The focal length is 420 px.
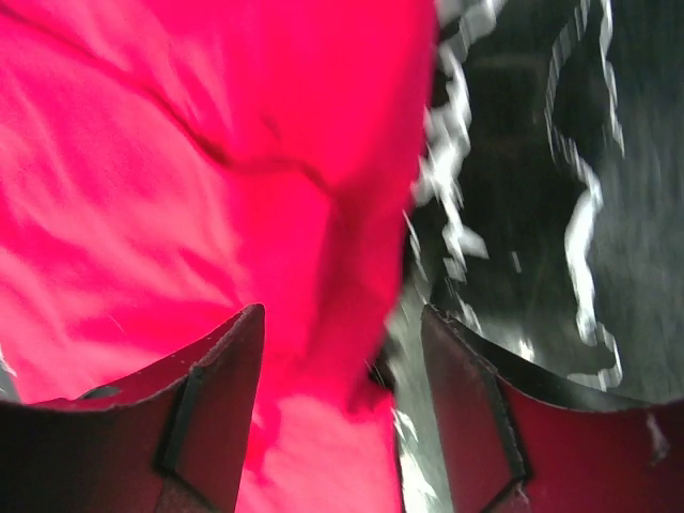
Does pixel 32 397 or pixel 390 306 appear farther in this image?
pixel 32 397

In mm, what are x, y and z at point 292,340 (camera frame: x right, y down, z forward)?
(-21, 31, 166)

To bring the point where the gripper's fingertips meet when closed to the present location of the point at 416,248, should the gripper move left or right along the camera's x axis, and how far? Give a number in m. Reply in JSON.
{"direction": "right", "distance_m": 0.027}

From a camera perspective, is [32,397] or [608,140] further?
[32,397]

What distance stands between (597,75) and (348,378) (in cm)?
13.1

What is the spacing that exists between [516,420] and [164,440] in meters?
0.056

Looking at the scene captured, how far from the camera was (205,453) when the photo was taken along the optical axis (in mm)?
85

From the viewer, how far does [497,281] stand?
145 millimetres

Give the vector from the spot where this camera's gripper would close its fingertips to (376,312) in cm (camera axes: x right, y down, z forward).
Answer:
(1.3, 0.0, 0.5)

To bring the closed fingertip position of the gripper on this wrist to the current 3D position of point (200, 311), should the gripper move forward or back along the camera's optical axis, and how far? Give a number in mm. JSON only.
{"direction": "forward", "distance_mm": 38}

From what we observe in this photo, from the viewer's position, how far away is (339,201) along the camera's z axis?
0.459ft

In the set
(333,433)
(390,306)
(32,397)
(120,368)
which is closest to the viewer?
(390,306)

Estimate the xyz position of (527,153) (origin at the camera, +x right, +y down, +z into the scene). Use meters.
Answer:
(0.056, -0.033, 0.128)

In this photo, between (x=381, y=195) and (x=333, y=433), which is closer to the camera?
(x=381, y=195)

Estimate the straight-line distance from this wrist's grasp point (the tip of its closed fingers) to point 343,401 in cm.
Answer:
4.4

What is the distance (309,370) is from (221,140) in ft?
0.313

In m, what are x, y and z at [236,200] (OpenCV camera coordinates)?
(-0.040, -0.022, 0.153)

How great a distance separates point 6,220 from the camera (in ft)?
0.671

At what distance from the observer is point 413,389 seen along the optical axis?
0.171 m

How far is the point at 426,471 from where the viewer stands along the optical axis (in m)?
0.183

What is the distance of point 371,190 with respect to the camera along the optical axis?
137 millimetres

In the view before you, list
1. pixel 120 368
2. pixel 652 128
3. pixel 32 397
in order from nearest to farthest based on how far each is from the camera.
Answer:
1. pixel 652 128
2. pixel 120 368
3. pixel 32 397

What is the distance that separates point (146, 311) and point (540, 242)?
173 mm

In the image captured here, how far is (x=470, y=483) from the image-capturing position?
9.0 cm

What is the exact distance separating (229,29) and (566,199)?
0.124 metres

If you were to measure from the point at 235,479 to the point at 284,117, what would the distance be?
4.36 inches

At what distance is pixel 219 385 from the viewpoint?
0.094 meters
